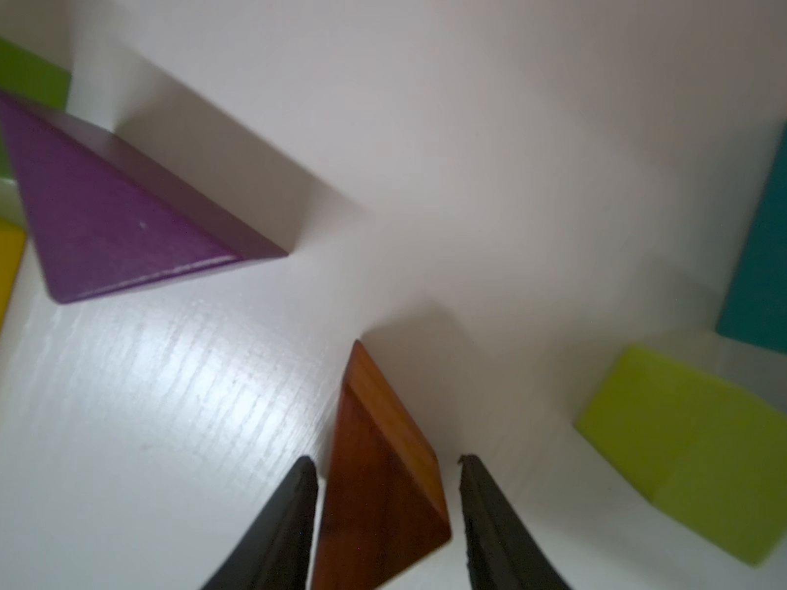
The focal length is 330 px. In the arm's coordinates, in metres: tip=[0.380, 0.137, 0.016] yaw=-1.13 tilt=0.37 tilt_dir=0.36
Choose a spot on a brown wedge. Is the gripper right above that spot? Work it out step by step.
Brown wedge: pixel (379, 486)
Going straight down, the gripper lands at: (385, 477)
Offset right in the image: about -0.002 m
Offset up in the image: about 0.011 m (as if seen from straight overhead; perspective puts the point's pixel below the landing spot)
Image right, in the arm's axes = (cos(yaw), sin(yaw)) = (cos(-1.13), sin(-1.13)) = (0.427, -0.904)
Image up, in the arm's axes = (-sin(yaw), cos(yaw)) = (0.904, 0.427)
Move = offset right * image right + offset up * image up = -0.002 * (0.427, -0.904) + 0.011 * (0.904, 0.427) = (0.009, 0.007) m
Target = tip + move = (0.380, 0.137) + (0.009, 0.007) = (0.389, 0.144) m
Length of the move = sqrt(0.009^2 + 0.007^2) = 0.011 m
Lined up (within 0.02 m)? 0.011 < 0.02, so yes
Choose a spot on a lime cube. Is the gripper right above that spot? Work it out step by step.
Lime cube: pixel (706, 459)
Going straight down, the gripper lands at: (385, 477)
Offset right in the image: about 0.072 m
Offset up in the image: about 0.017 m
Image right, in the arm's axes = (cos(yaw), sin(yaw)) = (cos(-1.13), sin(-1.13)) = (0.427, -0.904)
Image up, in the arm's axes = (-sin(yaw), cos(yaw)) = (0.904, 0.427)
Move = offset right * image right + offset up * image up = 0.072 * (0.427, -0.904) + 0.017 * (0.904, 0.427) = (0.046, -0.058) m
Target = tip + move = (0.380, 0.137) + (0.046, -0.058) = (0.426, 0.079) m
Length of the move = sqrt(0.046^2 + (-0.058)^2) = 0.074 m
Lined up (within 0.02 m)? 0.074 >= 0.02, so no
